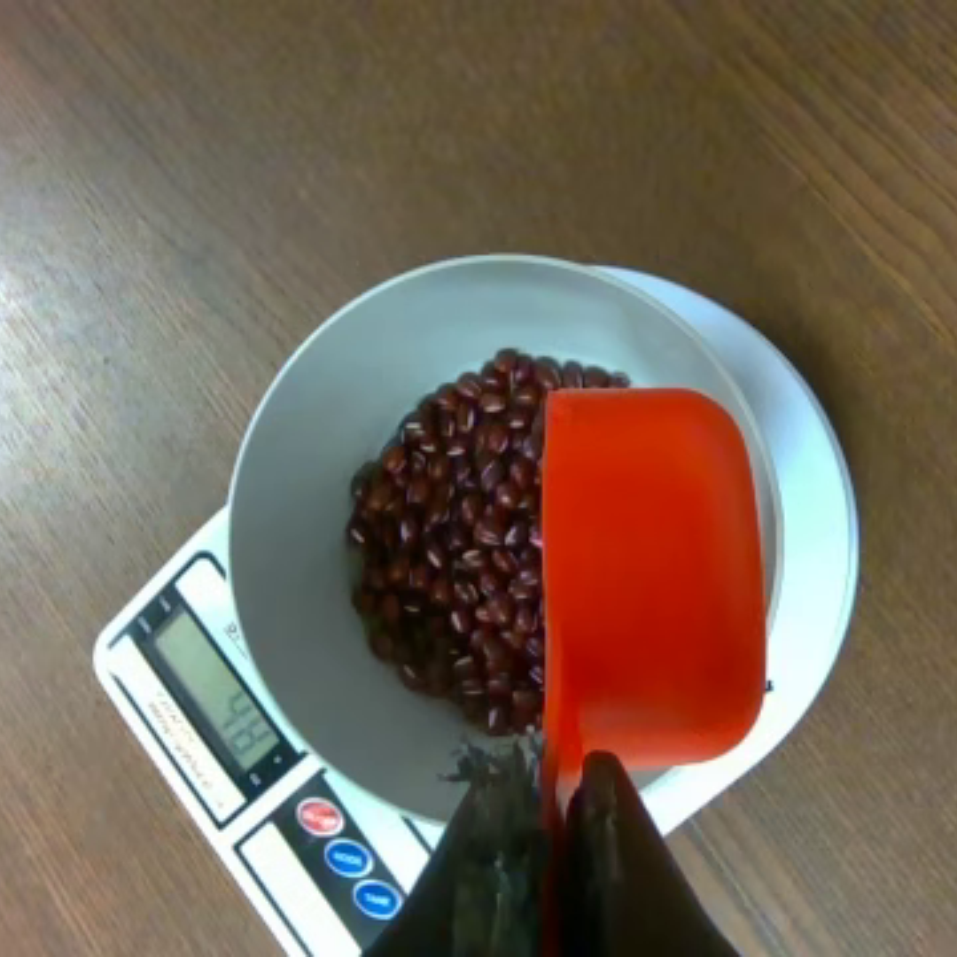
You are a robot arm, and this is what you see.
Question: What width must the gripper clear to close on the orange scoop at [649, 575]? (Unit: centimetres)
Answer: 2.9 centimetres

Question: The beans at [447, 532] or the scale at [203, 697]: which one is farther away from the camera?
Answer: the scale

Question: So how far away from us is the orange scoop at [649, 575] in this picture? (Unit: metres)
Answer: 0.108 metres

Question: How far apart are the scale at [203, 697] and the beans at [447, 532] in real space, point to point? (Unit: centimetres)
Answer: 10.8 centimetres

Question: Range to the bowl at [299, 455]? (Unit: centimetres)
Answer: 20.5 centimetres

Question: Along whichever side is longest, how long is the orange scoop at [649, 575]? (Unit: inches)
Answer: 2.0 inches

